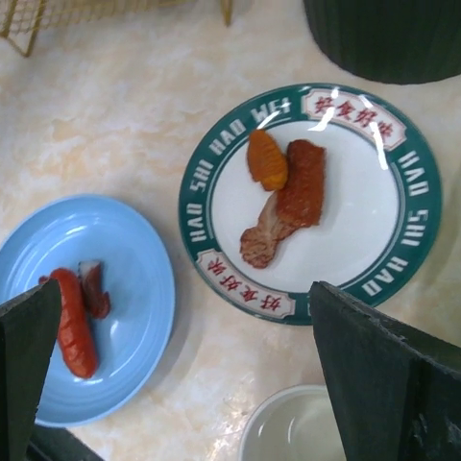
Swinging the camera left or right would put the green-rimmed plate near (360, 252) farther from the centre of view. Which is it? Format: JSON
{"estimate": "left"}
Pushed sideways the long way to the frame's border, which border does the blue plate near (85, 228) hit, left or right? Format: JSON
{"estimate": "right"}
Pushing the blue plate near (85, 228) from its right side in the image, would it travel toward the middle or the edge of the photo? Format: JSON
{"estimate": "the edge"}
